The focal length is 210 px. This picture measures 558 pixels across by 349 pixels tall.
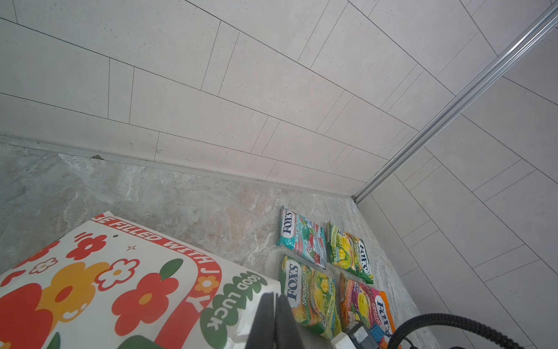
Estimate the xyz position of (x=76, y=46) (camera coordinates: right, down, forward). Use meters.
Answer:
(-0.332, -0.196, 0.342)

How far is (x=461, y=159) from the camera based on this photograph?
2.253 feet

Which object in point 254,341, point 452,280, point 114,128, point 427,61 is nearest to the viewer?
point 254,341

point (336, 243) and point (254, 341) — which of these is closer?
point (254, 341)

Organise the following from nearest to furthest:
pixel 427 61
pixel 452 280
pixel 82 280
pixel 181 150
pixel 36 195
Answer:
pixel 82 280 → pixel 36 195 → pixel 181 150 → pixel 427 61 → pixel 452 280

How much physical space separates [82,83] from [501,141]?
3.309ft

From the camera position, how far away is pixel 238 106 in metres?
0.51

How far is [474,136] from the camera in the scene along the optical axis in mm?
671

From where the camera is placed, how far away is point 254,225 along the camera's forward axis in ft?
1.77

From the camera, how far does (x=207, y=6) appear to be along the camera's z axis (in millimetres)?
363

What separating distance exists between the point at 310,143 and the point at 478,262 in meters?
0.57

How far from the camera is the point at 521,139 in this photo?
594 millimetres

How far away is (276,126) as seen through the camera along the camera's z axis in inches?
22.77

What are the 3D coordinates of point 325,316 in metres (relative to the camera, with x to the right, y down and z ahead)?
(0.100, 0.293, 0.464)

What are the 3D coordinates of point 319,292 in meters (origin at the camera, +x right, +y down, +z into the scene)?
(0.094, 0.261, 0.500)

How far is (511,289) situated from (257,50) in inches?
32.73

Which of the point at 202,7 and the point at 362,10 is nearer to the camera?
the point at 202,7

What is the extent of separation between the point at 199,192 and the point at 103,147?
227 millimetres

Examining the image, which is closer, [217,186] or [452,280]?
[217,186]

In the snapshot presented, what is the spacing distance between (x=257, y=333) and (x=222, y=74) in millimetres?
464

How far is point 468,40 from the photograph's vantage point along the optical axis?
0.58 meters

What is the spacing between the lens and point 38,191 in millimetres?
344

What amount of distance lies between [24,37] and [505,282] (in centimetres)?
111.4
